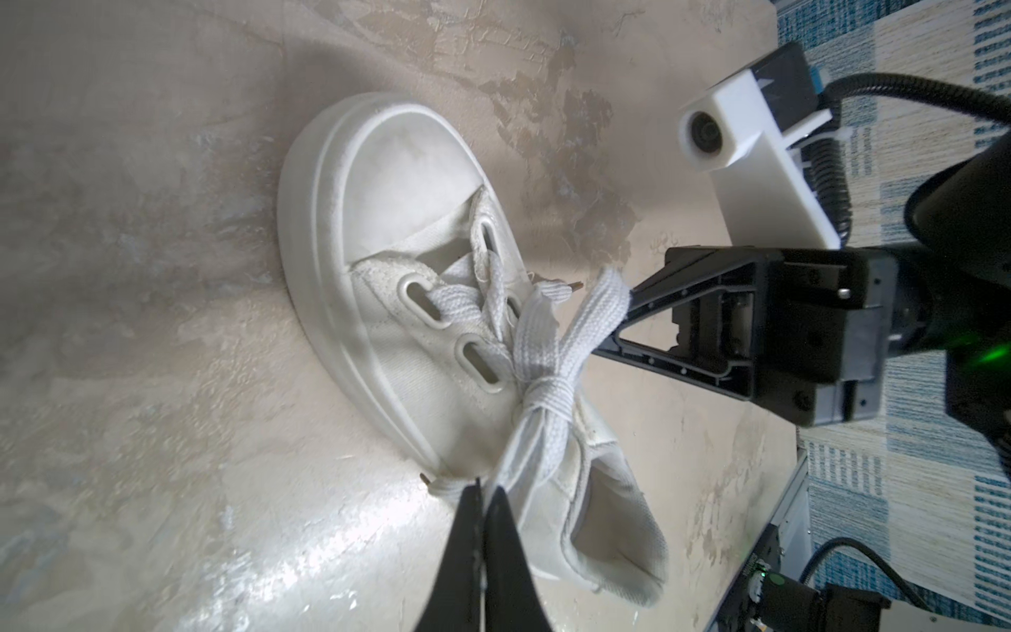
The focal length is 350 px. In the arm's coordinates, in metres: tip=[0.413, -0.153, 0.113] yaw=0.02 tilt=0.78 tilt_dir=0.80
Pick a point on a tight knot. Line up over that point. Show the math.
Tight knot: at (549, 390)
Going straight down, the gripper lands at: (366, 428)
Error right in the image ~ 0.036 m
Error up in the image ~ 0.024 m
Image right, in the arm's axes = (cos(yaw), sin(yaw)) = (cos(0.02), sin(0.02)) = (1.000, 0.020)
Image up, in the arm's axes = (-sin(yaw), cos(yaw)) = (-0.020, 1.000)
Move = error right * image right + error up * image up = 0.036 * (1.000, 0.020) + 0.024 * (-0.020, 1.000) = (0.036, 0.025) m
New position = tip + move = (0.413, -0.153) + (0.036, 0.025) = (0.449, -0.128) m
Length of the move = sqrt(0.036**2 + 0.025**2) = 0.044 m
Already lined up (within 0.02 m)? 0.044 >= 0.02, so no
